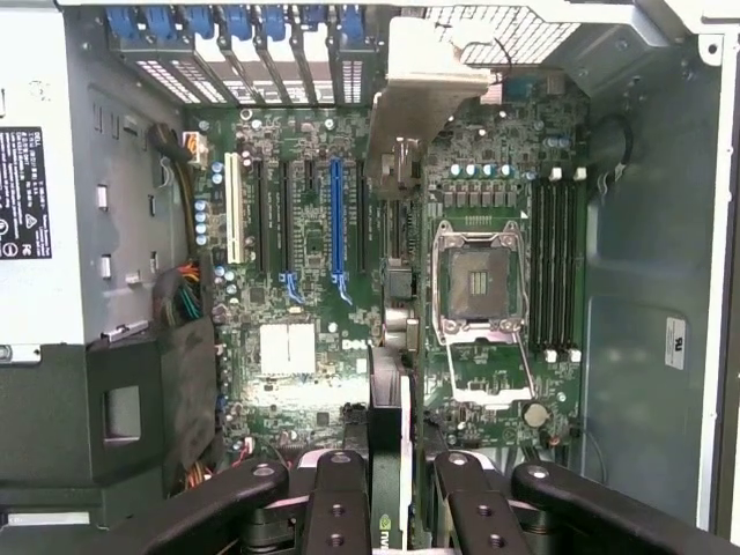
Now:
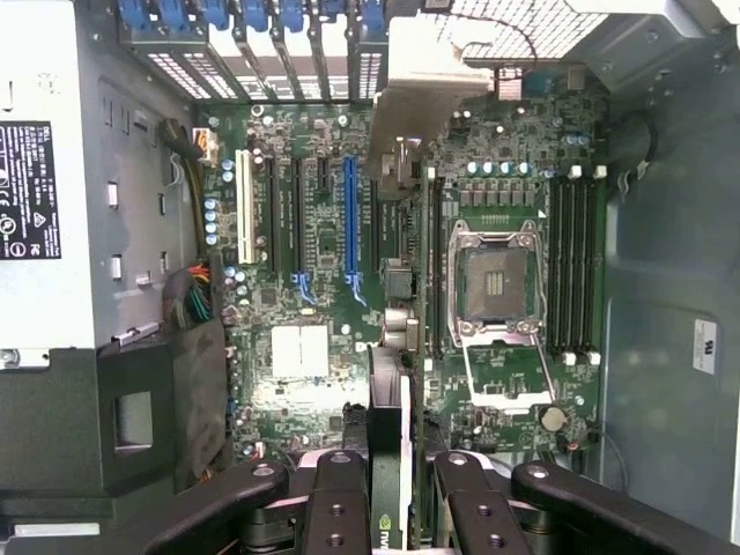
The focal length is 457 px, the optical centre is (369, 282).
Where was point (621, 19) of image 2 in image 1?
[592, 28]
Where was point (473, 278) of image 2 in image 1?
[457, 277]
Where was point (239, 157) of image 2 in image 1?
[229, 160]
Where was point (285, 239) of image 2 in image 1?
[273, 240]
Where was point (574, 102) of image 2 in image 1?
[554, 106]
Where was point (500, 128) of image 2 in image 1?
[482, 132]
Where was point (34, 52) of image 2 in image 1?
[25, 61]
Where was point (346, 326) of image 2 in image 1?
[333, 324]
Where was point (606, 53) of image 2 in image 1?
[581, 60]
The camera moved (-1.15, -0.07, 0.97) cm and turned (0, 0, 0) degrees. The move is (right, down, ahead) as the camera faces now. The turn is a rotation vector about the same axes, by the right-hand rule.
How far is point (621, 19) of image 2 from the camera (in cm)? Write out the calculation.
Same point in image 1: (592, 28)
Lens distortion: small
With the camera's turn undone = (592, 28) rotated by (0, 0, 0) degrees = (592, 28)
Disparity in x = 592 - 621 = -29 px
Pixels from centre = 592 - 369 = 223 px
Depth = (focal length · move right - pixels from centre · move ahead) / disparity = (457 · (-1.15) - 223 · 0.97) / (-29) = (-525.55 - 216.31) / (-29) = -741.86 / (-29) = 25.6 cm
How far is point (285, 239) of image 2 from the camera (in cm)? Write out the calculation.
Same point in image 1: (273, 240)
Lens distortion: small
With the camera's turn undone = (273, 240) rotated by (0, 0, 0) degrees = (273, 240)
Disparity in x = 273 - 285 = -12 px
Pixels from centre = 273 - 369 = -96 px
Depth = (focal length · move right - pixels from centre · move ahead) / disparity = (457 · (-1.15) - (-96) · 0.97) / (-12) = (-525.55 - (-93.12)) / (-12) = -432.43 / (-12) = 36.0 cm
